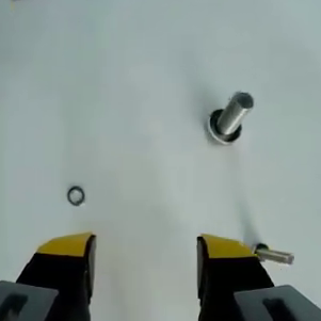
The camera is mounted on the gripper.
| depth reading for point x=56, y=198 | 19.8 cm |
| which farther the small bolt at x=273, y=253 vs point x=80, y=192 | point x=80, y=192 |
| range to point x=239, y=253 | 8.6 cm |
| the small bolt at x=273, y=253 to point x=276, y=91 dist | 18.7 cm |
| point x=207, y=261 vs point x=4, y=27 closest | point x=207, y=261 |
